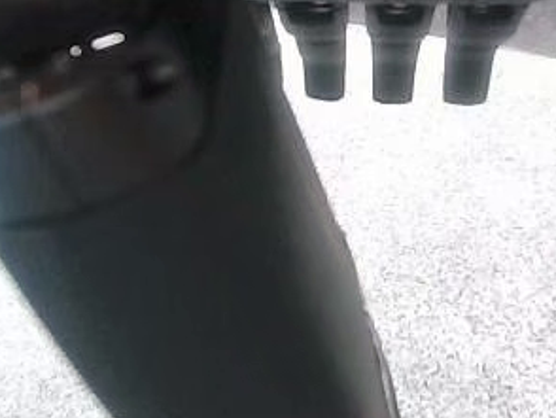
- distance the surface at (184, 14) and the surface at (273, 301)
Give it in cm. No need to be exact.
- 4 cm
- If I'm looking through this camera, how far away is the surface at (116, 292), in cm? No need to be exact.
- 7 cm
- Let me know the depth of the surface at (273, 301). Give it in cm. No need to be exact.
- 8 cm
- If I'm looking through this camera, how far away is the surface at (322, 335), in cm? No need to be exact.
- 8 cm
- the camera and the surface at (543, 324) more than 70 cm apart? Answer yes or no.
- no
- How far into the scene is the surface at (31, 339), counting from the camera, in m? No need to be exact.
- 0.61 m
